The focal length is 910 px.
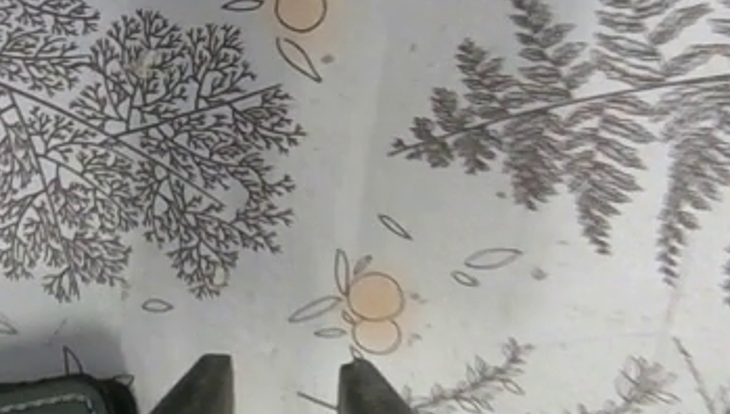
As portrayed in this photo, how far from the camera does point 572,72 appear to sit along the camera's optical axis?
0.15m

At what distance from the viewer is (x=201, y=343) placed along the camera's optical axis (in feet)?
0.56

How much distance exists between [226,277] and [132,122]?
33 mm

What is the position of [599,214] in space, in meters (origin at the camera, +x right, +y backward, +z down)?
(0.039, -0.157, 0.001)

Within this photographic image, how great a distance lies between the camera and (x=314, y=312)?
166mm

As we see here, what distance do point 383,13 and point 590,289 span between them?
2.36 inches

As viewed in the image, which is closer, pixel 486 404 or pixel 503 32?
pixel 503 32

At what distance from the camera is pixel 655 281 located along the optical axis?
6.34 inches

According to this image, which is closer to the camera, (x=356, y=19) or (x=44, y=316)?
(x=356, y=19)

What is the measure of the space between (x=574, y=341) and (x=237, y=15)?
0.270 feet

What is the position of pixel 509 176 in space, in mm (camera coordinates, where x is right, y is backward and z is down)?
(24, -156, -5)

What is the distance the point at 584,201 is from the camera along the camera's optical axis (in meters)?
0.16

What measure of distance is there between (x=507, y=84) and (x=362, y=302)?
4.6 centimetres

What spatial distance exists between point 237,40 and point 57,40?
3.1 cm

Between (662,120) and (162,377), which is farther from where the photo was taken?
(162,377)

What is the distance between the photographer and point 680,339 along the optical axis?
0.16 m

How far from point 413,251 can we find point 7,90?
0.08 meters

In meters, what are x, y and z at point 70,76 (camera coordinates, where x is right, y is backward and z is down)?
(-0.051, -0.154, -0.022)

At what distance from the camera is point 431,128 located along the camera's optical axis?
15.4cm

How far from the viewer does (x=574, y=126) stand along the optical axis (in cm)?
15.3

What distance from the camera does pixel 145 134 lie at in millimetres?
156
